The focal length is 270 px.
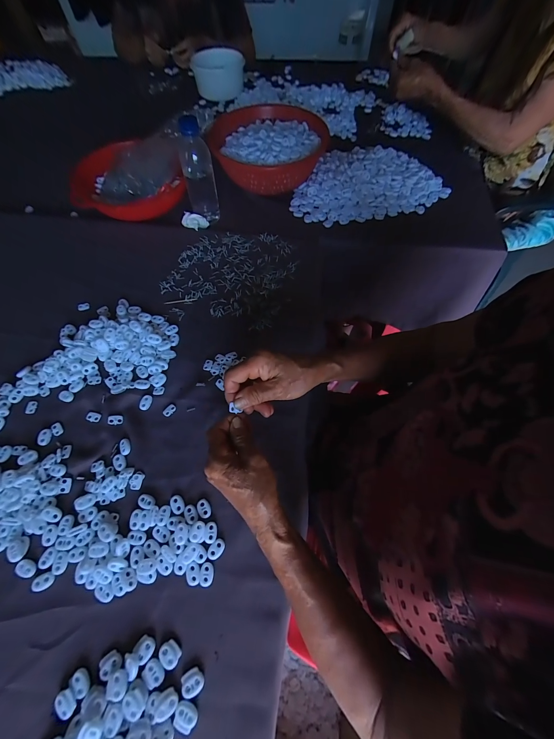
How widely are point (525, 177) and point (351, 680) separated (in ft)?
3.252

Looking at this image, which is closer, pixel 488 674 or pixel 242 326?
pixel 488 674

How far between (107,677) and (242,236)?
0.658 metres

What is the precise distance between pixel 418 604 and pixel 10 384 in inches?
22.14

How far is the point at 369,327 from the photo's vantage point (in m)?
0.808

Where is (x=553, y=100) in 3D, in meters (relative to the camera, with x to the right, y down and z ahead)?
(0.534, -0.518, 0.528)

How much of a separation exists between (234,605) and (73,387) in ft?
1.199

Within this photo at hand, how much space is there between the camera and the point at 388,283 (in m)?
0.652

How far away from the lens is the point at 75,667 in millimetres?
281

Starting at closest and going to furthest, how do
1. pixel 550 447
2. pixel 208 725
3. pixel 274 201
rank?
pixel 550 447 → pixel 208 725 → pixel 274 201

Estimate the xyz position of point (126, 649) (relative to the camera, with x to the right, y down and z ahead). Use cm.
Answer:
(-15.7, 29.2, 28.6)

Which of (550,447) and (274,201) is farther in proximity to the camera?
(274,201)

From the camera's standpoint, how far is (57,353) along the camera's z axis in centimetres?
42.5

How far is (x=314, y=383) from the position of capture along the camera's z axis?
0.313 meters

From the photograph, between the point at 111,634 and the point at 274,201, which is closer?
the point at 111,634

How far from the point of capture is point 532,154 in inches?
24.57

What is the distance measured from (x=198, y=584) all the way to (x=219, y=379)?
254 mm

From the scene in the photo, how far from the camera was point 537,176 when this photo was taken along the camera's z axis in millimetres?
654

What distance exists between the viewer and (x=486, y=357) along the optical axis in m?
0.229

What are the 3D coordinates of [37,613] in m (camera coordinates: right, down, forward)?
(-0.261, 0.266, 0.298)

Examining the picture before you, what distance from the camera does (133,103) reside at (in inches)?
36.76

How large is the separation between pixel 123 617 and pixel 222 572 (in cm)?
11.1

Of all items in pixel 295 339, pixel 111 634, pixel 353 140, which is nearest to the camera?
pixel 111 634
